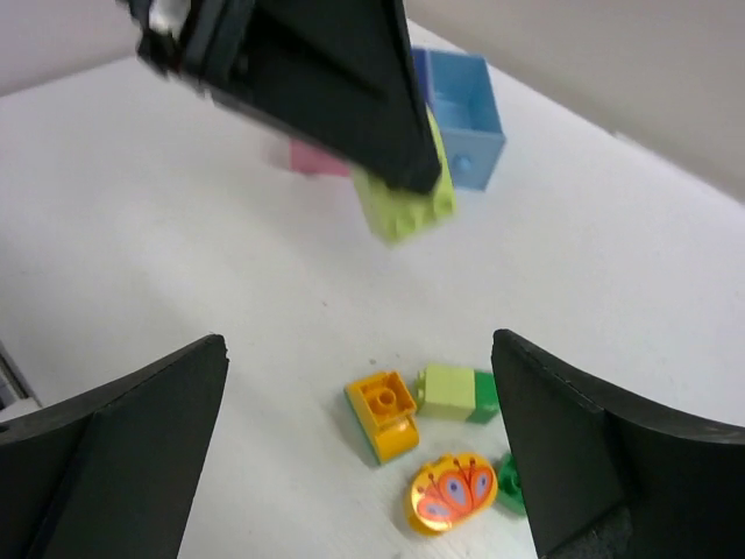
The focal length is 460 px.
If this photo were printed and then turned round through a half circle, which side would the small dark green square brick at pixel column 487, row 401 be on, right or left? left
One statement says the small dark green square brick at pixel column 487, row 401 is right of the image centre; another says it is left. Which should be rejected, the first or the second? the second
